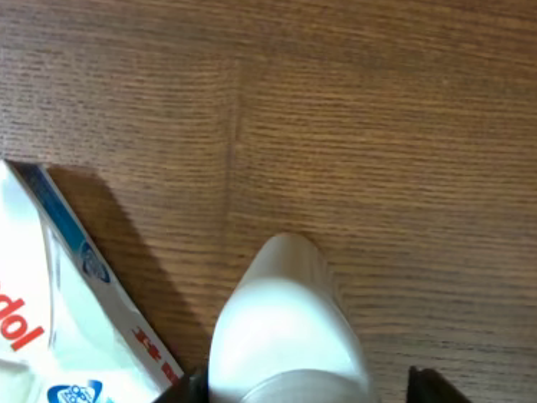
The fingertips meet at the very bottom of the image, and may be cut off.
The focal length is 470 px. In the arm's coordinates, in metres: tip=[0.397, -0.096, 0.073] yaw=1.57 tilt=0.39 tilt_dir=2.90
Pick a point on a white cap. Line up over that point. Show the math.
White cap: pixel (292, 349)
Spot straight below the gripper: (322, 388)
Offset right in the picture ≈ -0.006 m
Offset up in the picture ≈ 0.013 m
Picture right, in the arm's axes = (cos(yaw), sin(yaw)) = (cos(1.57), sin(1.57)) = (0.001, 1.000)
Picture up, in the arm's axes = (-sin(yaw), cos(yaw)) = (-1.000, 0.001)
Move = offset right * picture right + offset up * picture up = -0.006 * (0.001, 1.000) + 0.013 * (-1.000, 0.001) = (-0.013, -0.006) m
Goal = tip + move = (0.397, -0.096) + (-0.013, -0.006) = (0.384, -0.102) m
Distance to move = sqrt((-0.013)^2 + (-0.006)^2) = 0.014 m
Lined up already (within 0.02 m)? 0.014 < 0.02, so yes
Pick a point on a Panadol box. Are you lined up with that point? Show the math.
Panadol box: pixel (13, 321)
Spot straight below the gripper: (322, 388)
Offset right in the picture ≈ -0.091 m
Offset up in the picture ≈ -0.001 m
Picture right, in the arm's axes = (cos(yaw), sin(yaw)) = (cos(1.57), sin(1.57)) = (0.001, 1.000)
Picture up, in the arm's axes = (-sin(yaw), cos(yaw)) = (-1.000, 0.001)
Move = offset right * picture right + offset up * picture up = -0.091 * (0.001, 1.000) + (-0.001) * (-1.000, 0.001) = (0.001, -0.091) m
Goal = tip + move = (0.397, -0.096) + (0.001, -0.091) = (0.398, -0.187) m
Distance to move = sqrt(0.001^2 + (-0.091)^2) = 0.091 m
Lined up (within 0.02 m)? 0.091 >= 0.02, so no
